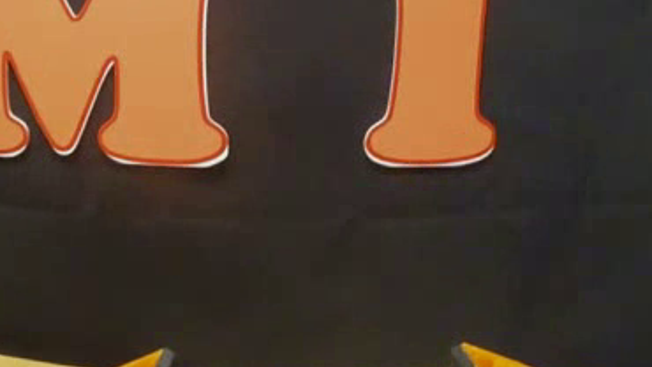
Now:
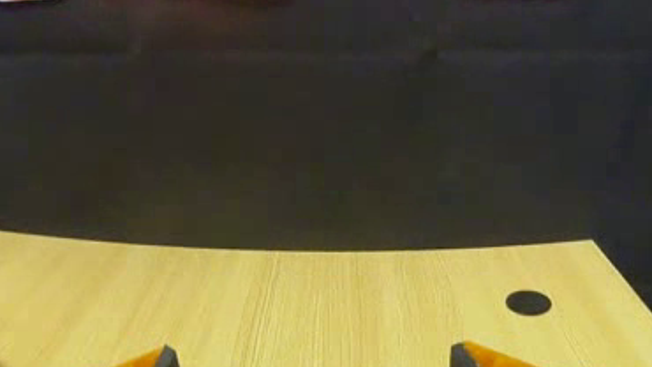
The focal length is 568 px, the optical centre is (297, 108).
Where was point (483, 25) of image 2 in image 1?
[399, 196]
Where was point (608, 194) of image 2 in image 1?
[515, 331]
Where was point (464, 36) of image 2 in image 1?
[381, 205]
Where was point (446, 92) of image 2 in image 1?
[364, 251]
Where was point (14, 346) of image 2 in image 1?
out of view
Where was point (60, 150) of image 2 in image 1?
[15, 287]
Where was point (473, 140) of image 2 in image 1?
[388, 290]
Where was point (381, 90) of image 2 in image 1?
[305, 250]
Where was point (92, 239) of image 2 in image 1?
[42, 364]
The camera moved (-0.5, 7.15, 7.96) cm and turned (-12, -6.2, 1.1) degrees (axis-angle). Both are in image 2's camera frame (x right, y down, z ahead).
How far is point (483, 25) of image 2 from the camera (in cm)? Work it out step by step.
In image 1: (399, 196)
Lens distortion: too large to triangulate
Depth by eye ≈ 56.3 cm
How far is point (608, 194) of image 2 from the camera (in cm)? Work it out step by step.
In image 1: (515, 331)
Lens distortion: too large to triangulate
Depth by eye ≈ 62.5 cm
